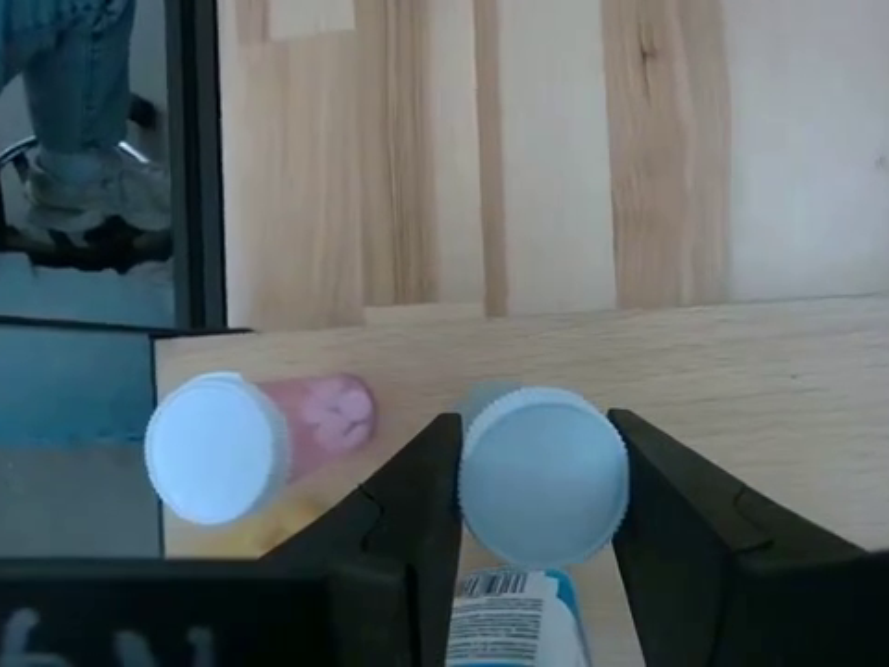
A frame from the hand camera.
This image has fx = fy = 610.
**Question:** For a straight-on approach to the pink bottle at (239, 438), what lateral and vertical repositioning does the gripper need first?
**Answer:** left: 52 millimetres, up: 2 millimetres

